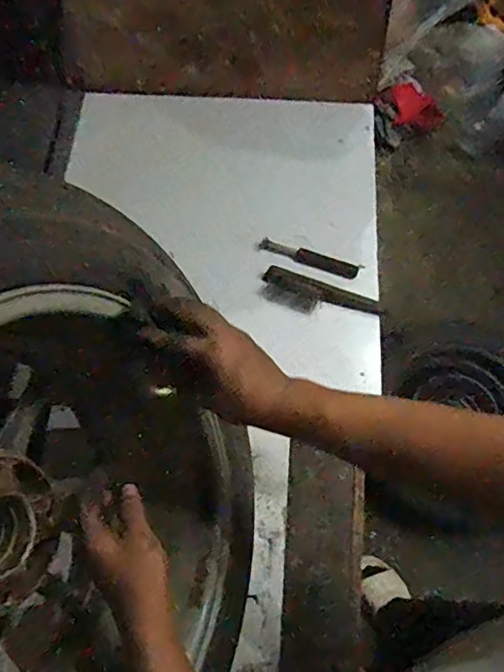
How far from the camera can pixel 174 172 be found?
1.006 m

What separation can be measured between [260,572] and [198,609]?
0.533ft

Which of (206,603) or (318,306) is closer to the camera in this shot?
(206,603)

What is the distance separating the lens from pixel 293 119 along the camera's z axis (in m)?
1.027

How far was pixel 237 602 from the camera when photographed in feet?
1.914

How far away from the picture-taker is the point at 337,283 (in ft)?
2.906

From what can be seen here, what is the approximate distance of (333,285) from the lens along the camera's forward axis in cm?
88.5

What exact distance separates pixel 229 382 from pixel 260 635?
16.08 inches

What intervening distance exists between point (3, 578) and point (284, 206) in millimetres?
744

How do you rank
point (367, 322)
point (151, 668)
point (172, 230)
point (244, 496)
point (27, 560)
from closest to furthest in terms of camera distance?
1. point (151, 668)
2. point (27, 560)
3. point (244, 496)
4. point (367, 322)
5. point (172, 230)

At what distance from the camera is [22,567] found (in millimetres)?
487

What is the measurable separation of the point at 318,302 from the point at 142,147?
0.447m

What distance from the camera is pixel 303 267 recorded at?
0.908 meters

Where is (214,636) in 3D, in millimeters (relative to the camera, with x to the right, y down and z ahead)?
(-40, 320, 547)

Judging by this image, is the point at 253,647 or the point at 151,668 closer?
the point at 151,668

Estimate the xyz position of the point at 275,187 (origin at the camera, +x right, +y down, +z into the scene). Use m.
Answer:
(0.045, -0.267, 1.000)

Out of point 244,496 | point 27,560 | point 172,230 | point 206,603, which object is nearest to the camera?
point 27,560

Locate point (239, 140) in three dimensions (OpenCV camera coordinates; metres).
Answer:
(-0.020, -0.358, 1.023)

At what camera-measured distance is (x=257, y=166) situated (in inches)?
39.96

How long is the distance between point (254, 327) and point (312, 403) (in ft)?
1.494

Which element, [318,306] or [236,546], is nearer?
[236,546]

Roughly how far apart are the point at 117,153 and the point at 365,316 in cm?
54.0

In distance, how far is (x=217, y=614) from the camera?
560 mm
